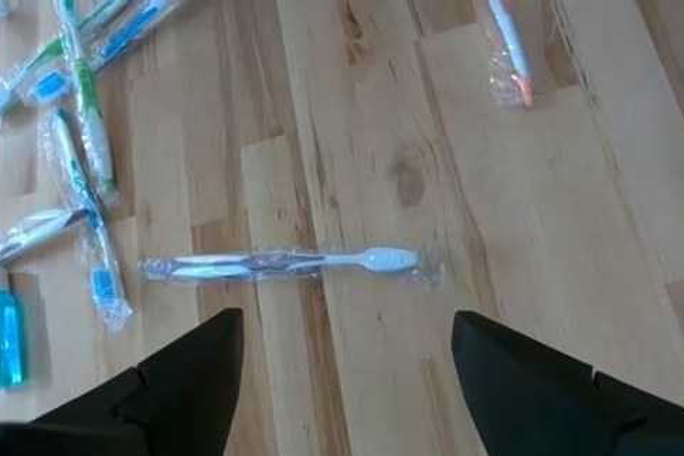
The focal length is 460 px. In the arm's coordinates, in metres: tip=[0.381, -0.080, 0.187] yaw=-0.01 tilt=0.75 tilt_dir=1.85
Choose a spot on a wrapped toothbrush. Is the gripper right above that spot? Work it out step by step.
Wrapped toothbrush: at (278, 265)
Where the gripper would land: (403, 395)
Error right in the image ≈ -0.074 m
Error up in the image ≈ 0.082 m
Image right, in the arm's axes = (cos(yaw), sin(yaw)) = (cos(-0.01), sin(-0.01)) = (1.000, -0.010)
Image up, in the arm's axes = (-sin(yaw), cos(yaw)) = (0.010, 1.000)
Move = error right × image right + error up × image up = -0.074 × (1.000, -0.010) + 0.082 × (0.010, 1.000) = (-0.073, 0.083) m
Goal = tip + move = (0.381, -0.080) + (-0.073, 0.083) = (0.308, 0.003) m
Distance to move = √((-0.073)² + 0.083²) = 0.111 m
Lined up (within 0.02 m)? 0.111 ≥ 0.02, so no
